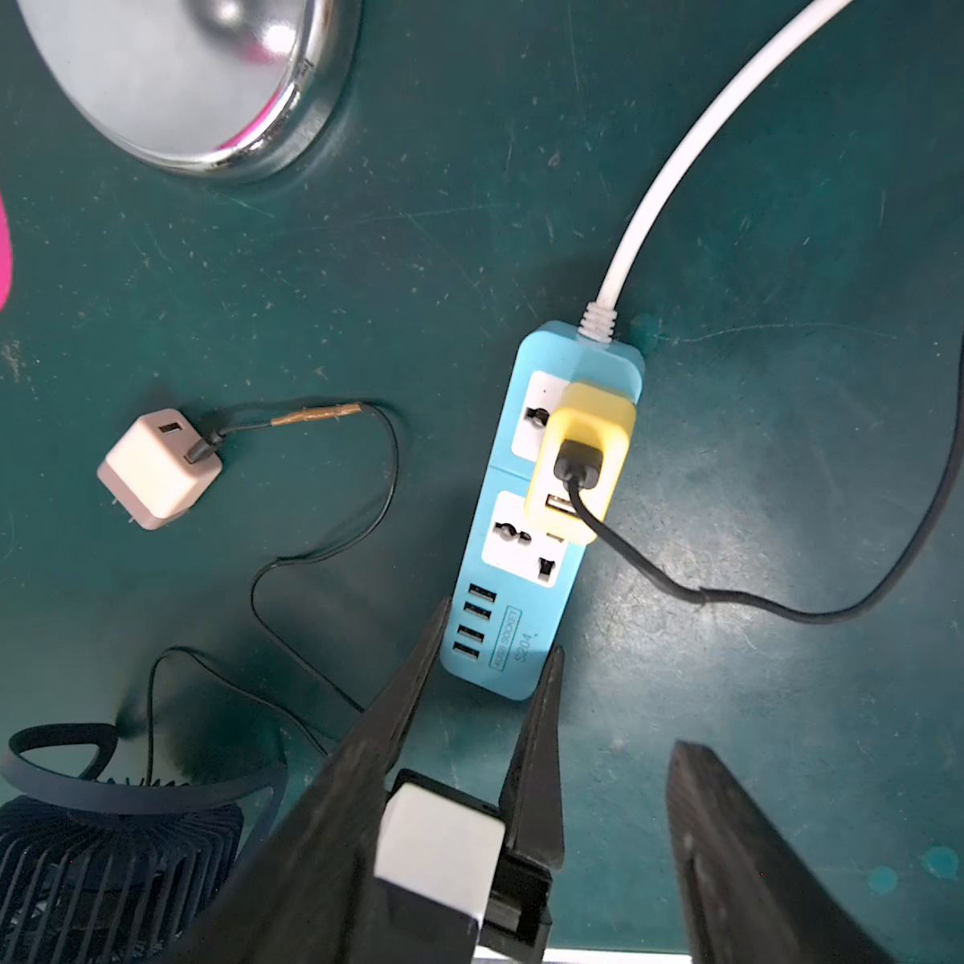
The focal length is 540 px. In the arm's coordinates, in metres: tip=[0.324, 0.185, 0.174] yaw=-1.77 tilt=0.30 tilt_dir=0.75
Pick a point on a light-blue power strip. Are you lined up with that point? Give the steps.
Light-blue power strip: at (519, 564)
Where the gripper would land: (580, 538)
Error right in the picture ≈ -0.028 m
Error up in the picture ≈ -0.024 m
Picture right, in the arm's axes = (cos(yaw), sin(yaw)) = (cos(-1.77), sin(-1.77)) = (-0.198, -0.980)
Picture up, in the arm's axes = (-sin(yaw), cos(yaw)) = (0.980, -0.198)
Move = error right * picture right + error up * picture up = -0.028 * (-0.198, -0.980) + (-0.024) * (0.980, -0.198) = (-0.018, 0.032) m
New position = tip + move = (0.324, 0.185) + (-0.018, 0.032) = (0.306, 0.217) m
Length of the move = sqrt((-0.018)^2 + 0.032^2) = 0.037 m
Lined up (within 0.02 m)? 0.037 >= 0.02, so no
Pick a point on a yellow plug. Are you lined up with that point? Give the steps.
Yellow plug: at (594, 416)
Where the gripper would land: (580, 538)
Error right in the picture ≈ 0.003 m
Error up in the picture ≈ 0.044 m
Picture right, in the arm's axes = (cos(yaw), sin(yaw)) = (cos(-1.77), sin(-1.77)) = (-0.198, -0.980)
Picture up, in the arm's axes = (-sin(yaw), cos(yaw)) = (0.980, -0.198)
Move = error right * picture right + error up * picture up = 0.003 * (-0.198, -0.980) + 0.044 * (0.980, -0.198) = (0.043, -0.012) m
New position = tip + move = (0.324, 0.185) + (0.043, -0.012) = (0.367, 0.173) m
Length of the move = sqrt(0.043^2 + (-0.012)^2) = 0.045 m
Lined up (within 0.02 m)? 0.045 >= 0.02, so no
